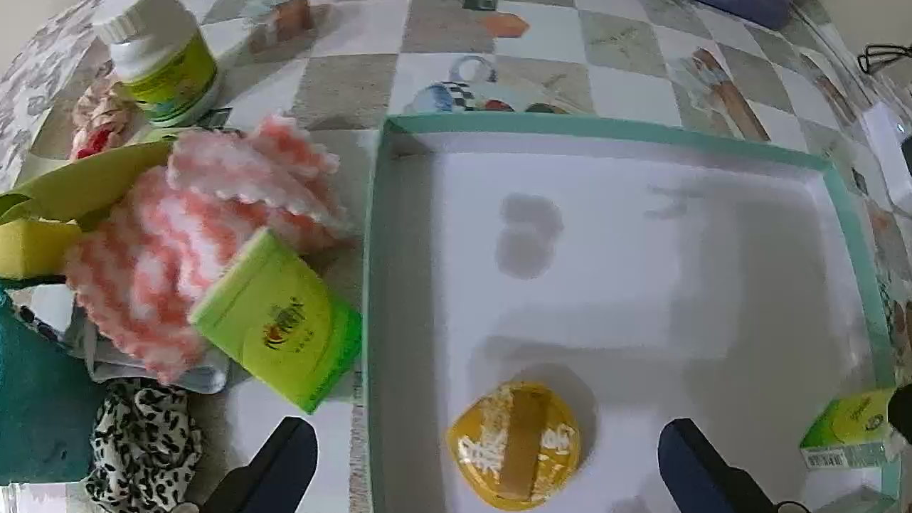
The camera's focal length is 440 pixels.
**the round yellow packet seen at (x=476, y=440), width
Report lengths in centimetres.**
4.9 cm

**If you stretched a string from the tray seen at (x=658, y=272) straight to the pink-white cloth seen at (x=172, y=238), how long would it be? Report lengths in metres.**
0.227 m

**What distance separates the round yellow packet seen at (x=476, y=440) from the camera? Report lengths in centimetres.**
16.0 cm

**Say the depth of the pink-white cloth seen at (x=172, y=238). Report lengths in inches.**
5.9 in

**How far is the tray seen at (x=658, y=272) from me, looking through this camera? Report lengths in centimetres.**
20.6 cm

